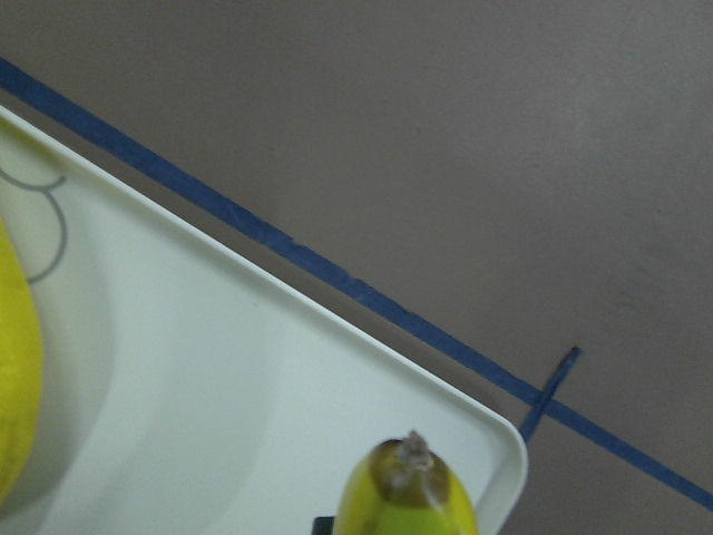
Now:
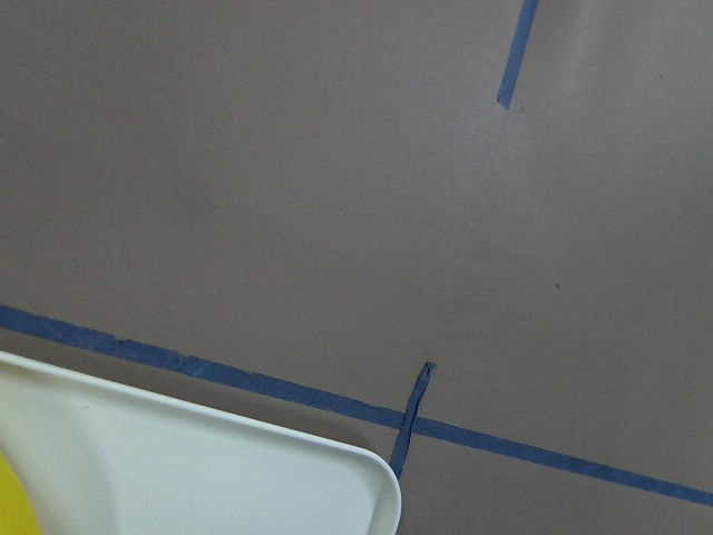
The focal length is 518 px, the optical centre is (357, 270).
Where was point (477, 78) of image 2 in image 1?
[703, 59]
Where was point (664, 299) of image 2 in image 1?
out of view
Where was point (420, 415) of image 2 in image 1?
[555, 397]
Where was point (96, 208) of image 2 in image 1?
[306, 101]
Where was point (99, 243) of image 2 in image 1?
[301, 139]
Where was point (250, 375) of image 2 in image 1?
[408, 313]
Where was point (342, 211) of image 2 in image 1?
[537, 166]
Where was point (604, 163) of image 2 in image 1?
out of view
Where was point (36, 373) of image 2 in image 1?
[213, 258]
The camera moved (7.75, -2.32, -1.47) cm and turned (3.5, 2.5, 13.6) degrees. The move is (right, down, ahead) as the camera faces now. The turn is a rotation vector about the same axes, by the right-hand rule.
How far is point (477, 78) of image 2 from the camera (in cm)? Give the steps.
In image 1: (703, 59)
Lens distortion: small
Without the rotation = (703, 59) rotated by (-3.5, -2.5, -13.6) degrees = (611, 31)
Disparity in x = 611 - 477 = 134 px
Pixels from centre = 611 - 357 = 254 px
Depth = (focal length * move right - pixels from centre * move ahead) / disparity = (518 * 7.75 - 254 * (-1.47)) / 134 = (4014.5 - (-373.38)) / 134 = 4387.88 / 134 = 32.7 cm
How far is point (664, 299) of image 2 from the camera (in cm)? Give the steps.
In image 1: out of view, so can't triangulate
Depth ~ 37.7 cm
